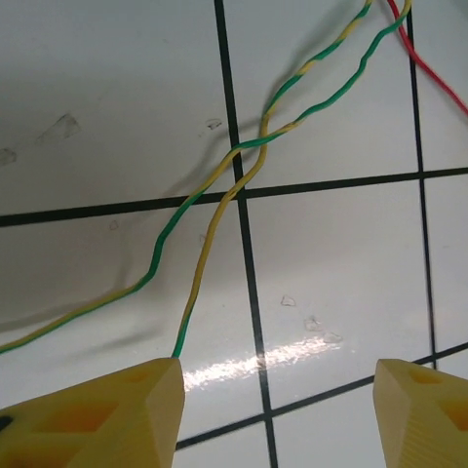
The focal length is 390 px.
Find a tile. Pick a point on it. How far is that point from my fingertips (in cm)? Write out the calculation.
Where the fingertips would meet: at (278, 376), depth ≈ 9.4 cm
Tile: at (338, 255), depth ≈ 18.4 cm
Forward = object depth − fingertip depth = 18.4 − 9.4 = 9.0 cm
Right of the fingertips ≈ 3.0 cm
Down from the fingertips ≈ -2.5 cm
Straight-line distance = √(forward² + right² + down²) = √(9.0² + 3.0² + (-2.5)²) = 9.8 cm
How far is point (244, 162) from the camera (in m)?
0.164
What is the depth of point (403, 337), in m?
0.202
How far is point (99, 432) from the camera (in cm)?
6.0
